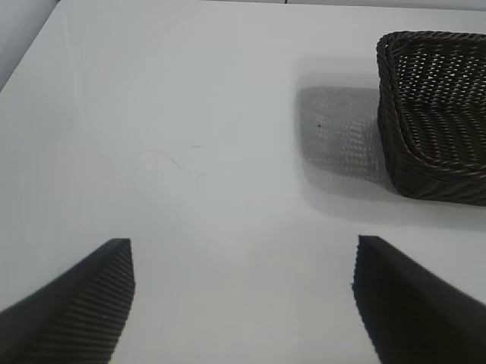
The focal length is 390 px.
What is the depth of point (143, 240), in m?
0.377
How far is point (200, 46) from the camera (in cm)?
57.1
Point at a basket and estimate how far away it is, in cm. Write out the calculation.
Location: (433, 71)
Endpoints: (431, 32), (431, 199)
Span in pixels = 199 - 32 = 167 px
Real span ≈ 18.6 cm
Distance = focal length × real span / span in pixels = 390 × 18.6 / 167 = 43.4 cm
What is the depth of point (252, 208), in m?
0.406
